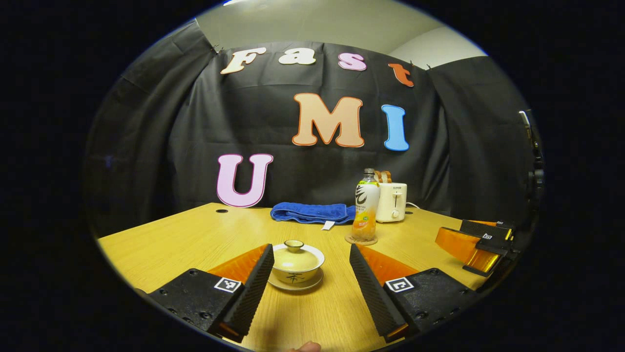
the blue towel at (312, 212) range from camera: 0.549 metres
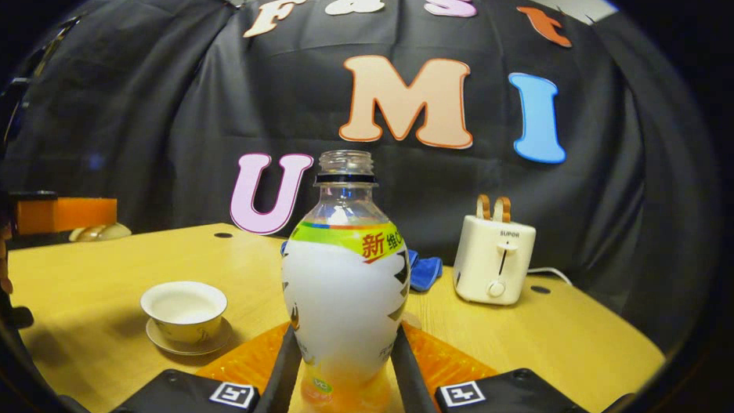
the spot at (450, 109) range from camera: 0.610 metres
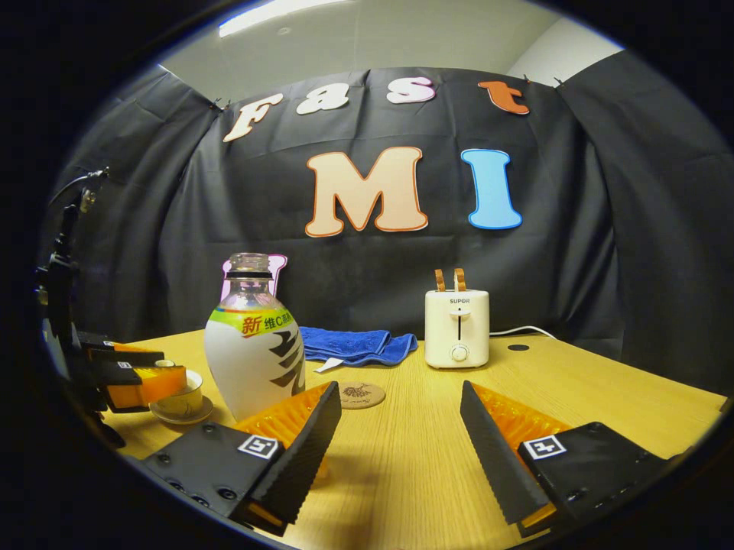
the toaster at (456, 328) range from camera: 0.402 metres
